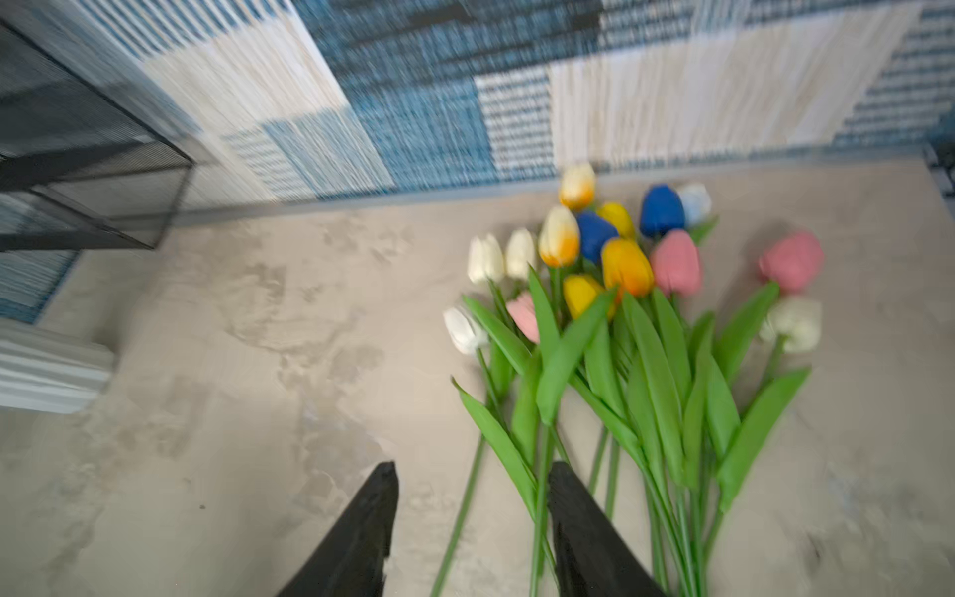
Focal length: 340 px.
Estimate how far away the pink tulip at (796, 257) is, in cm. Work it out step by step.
Real size ~ 4.3 cm
Edge pixels: (774, 280), (816, 238)
Apparent size = sqrt((816 - 774)**2 + (280 - 238)**2) = 59 px
Distance = focal length * real size / apparent size = 340 * 4.3 / 59 = 24.8 cm
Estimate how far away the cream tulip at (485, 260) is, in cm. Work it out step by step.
Real size ~ 3.6 cm
Edge pixels: (483, 237), (487, 279)
Apparent size = sqrt((487 - 483)**2 + (279 - 237)**2) = 42 px
Distance = focal length * real size / apparent size = 340 * 3.6 / 42 = 29.1 cm
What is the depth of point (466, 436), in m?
0.289
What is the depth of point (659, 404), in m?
0.216
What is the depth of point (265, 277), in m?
0.436
